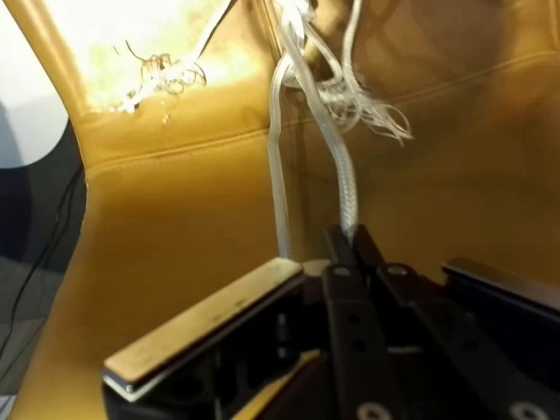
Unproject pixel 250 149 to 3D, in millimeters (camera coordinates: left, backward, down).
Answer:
(26, -380, -54)

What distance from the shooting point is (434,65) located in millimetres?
341

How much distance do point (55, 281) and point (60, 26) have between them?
1.401 meters

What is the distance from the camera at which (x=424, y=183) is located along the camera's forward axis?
29.0cm

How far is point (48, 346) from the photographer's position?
278 mm

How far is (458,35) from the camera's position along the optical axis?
13.13 inches

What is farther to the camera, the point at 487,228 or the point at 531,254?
the point at 487,228

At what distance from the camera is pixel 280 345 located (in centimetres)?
12.0

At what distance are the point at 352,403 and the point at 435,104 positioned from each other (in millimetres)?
309

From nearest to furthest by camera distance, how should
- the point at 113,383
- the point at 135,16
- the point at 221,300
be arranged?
the point at 113,383 → the point at 221,300 → the point at 135,16

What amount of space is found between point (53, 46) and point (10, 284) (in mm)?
1506

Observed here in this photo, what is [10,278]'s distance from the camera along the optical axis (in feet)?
5.134

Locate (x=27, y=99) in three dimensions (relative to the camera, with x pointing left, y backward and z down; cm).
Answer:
(71.0, -119.0, -31.1)

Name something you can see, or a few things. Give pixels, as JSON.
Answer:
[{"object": "white braided rope", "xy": [346, 175]}]

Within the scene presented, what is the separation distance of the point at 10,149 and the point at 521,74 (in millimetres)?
1382

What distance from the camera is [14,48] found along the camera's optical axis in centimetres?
112.0

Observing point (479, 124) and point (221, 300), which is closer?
point (221, 300)

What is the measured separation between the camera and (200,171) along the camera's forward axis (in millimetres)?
376
